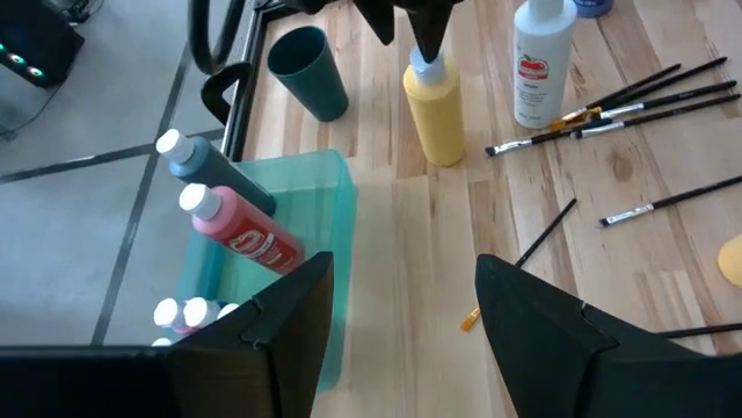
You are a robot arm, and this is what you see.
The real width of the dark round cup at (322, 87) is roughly 67 mm.
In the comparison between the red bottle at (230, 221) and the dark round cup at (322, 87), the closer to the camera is the red bottle.
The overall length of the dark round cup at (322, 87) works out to 115 mm.
